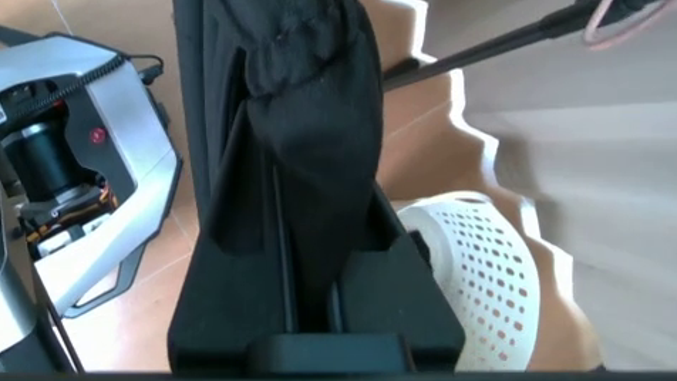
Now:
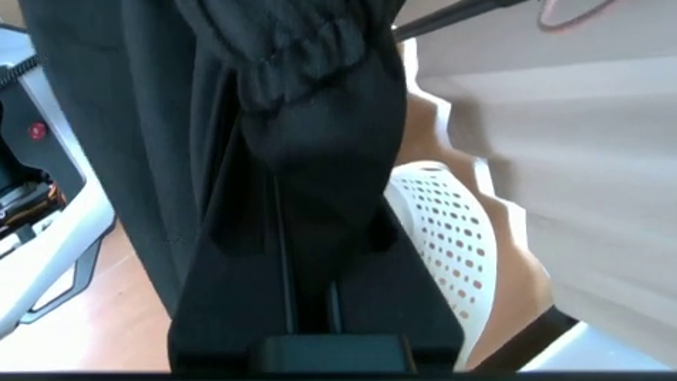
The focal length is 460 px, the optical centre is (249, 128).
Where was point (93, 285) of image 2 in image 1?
[133, 289]
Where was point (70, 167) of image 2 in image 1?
[124, 171]
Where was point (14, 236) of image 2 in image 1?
[66, 234]
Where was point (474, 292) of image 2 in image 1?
[514, 333]
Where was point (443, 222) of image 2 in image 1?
[484, 259]
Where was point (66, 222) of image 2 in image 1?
[115, 224]
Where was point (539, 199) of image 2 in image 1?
[586, 243]
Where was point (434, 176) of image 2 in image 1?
[476, 210]
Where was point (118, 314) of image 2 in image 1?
[153, 322]
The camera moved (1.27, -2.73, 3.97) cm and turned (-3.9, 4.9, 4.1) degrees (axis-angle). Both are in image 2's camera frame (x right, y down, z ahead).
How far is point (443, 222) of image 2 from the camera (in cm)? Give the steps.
Match in image 1: (484, 259)
Lens distortion: small
Without the rotation = (484, 259) rotated by (3.9, -4.9, -4.1) degrees = (440, 207)
Shift in y = 207 - 222 = -15 px
Pixels from centre = 207 - 128 = 79 px
Depth = (focal length * move down - pixels from centre * move ahead) / shift = (460 * (-2.73) - 79 * 3.97) / (-15) = (-1255.8 - 313.63) / (-15) = -1569.43 / (-15) = 104.6 cm
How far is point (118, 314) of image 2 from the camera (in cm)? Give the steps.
Match in image 1: (153, 322)
Lens distortion: small
Without the rotation = (153, 322) rotated by (3.9, -4.9, -4.1) degrees = (127, 297)
Shift in y = 297 - 314 = -17 px
Pixels from centre = 297 - 128 = 169 px
Depth = (focal length * move down - pixels from centre * move ahead) / shift = (460 * (-2.73) - 169 * 3.97) / (-17) = (-1255.8 - 670.93) / (-17) = -1926.73 / (-17) = 113.3 cm
